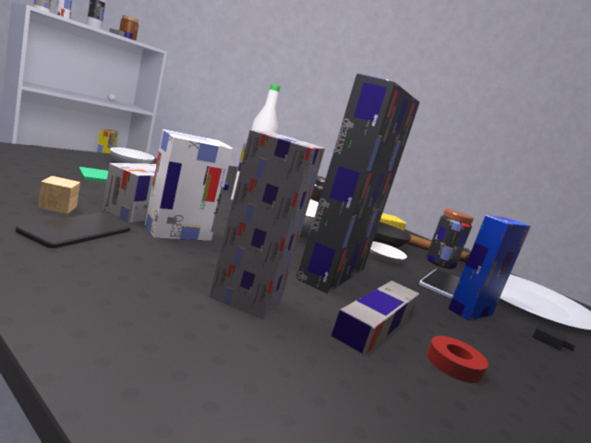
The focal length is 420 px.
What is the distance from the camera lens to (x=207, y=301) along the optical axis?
0.508 metres

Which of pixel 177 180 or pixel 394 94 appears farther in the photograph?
pixel 177 180

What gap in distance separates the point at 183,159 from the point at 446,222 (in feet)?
1.962

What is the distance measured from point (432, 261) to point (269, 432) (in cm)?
71.6

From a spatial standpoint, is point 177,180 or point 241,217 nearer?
point 241,217

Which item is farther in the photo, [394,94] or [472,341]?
[472,341]

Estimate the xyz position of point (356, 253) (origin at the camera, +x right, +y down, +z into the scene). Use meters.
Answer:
(0.102, 0.053, 0.700)

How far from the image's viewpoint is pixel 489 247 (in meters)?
0.659

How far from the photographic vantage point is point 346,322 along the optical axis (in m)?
0.495

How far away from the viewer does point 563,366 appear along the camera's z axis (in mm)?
610

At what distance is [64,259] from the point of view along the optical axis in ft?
1.673

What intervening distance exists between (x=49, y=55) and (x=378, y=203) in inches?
69.49

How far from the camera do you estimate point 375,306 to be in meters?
0.536

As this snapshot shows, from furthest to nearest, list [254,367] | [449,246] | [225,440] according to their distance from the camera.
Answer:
[449,246], [254,367], [225,440]

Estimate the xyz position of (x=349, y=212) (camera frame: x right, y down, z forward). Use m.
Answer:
(0.077, -0.013, 0.600)

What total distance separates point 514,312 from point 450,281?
12.5 cm

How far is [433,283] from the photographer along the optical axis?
0.793 m

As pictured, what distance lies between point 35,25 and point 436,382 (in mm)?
2025

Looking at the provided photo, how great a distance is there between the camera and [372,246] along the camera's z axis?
35.83 inches

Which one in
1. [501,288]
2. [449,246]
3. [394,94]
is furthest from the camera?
[449,246]

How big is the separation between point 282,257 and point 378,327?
0.454 feet

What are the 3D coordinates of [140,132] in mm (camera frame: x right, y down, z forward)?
(-765, -441, 2083)

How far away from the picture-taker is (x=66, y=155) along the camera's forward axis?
39.44 inches
